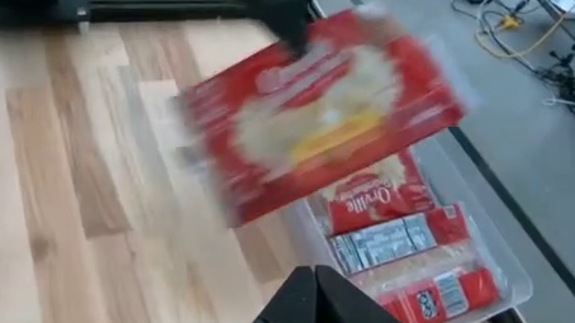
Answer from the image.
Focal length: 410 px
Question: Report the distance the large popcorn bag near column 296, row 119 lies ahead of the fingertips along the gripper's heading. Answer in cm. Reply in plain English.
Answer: In the pointing direction, the distance still to close between the jaws and the large popcorn bag near column 296, row 119 is 18.3 centimetres.

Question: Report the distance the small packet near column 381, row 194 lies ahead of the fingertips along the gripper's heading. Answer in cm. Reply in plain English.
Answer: In the pointing direction, the distance still to close between the jaws and the small packet near column 381, row 194 is 29.9 centimetres.

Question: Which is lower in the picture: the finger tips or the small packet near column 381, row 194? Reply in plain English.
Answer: In the picture, the finger tips appear lower than the small packet near column 381, row 194.

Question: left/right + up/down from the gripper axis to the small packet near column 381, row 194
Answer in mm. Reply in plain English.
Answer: In the gripper's own frame, pointing the fingers straight at the small packet near column 381, row 194 calls for a shift of 102 millimetres right and 71 millimetres down.

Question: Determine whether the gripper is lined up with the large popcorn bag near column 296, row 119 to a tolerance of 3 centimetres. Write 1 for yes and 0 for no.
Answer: 1

